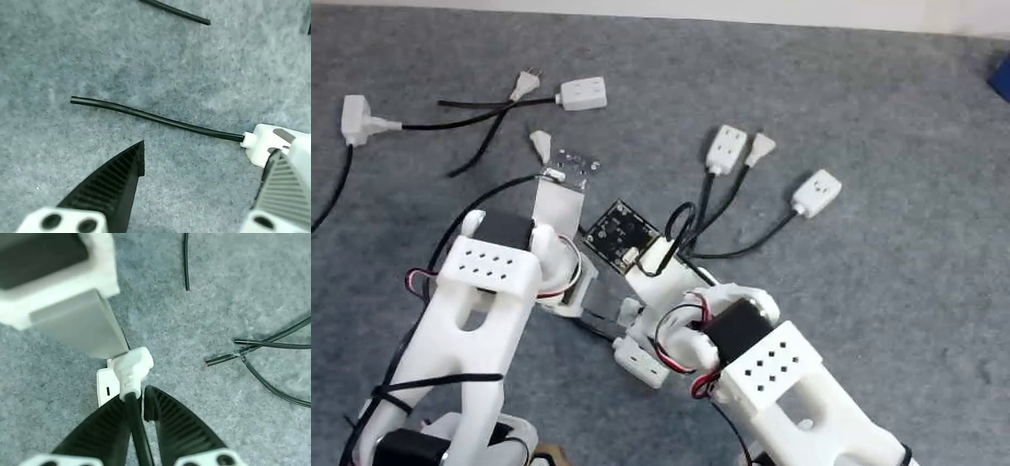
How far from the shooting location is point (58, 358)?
182 mm

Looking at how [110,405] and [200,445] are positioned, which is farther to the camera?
[110,405]

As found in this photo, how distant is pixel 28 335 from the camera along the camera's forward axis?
7.06 inches

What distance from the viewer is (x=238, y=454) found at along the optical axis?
0.197 metres

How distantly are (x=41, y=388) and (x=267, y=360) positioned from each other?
0.199m

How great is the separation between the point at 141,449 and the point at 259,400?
145mm

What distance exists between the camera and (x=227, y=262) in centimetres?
20.1

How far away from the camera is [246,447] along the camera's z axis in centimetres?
19.8

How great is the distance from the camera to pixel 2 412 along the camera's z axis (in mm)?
175

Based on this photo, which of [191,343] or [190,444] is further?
[191,343]

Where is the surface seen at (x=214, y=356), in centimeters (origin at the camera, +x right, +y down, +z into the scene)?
(4.9, 0.7, 19.7)

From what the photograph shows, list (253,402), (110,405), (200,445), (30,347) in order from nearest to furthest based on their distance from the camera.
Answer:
(200,445) → (110,405) → (30,347) → (253,402)

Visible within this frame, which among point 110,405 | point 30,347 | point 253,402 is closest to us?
point 110,405

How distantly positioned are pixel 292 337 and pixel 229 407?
0.294 ft

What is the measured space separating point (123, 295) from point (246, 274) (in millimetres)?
114

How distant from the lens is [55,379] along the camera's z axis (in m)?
0.181

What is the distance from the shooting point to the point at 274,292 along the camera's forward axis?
206mm

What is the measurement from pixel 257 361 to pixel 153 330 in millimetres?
100

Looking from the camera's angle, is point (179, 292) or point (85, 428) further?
point (179, 292)

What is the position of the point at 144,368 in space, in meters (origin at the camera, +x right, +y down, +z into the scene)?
(-0.009, 0.010, 0.122)

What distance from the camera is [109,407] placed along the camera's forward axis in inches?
4.15

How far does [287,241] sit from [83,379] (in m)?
0.228

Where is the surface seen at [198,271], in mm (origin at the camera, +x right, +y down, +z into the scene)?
(33, -71, 197)
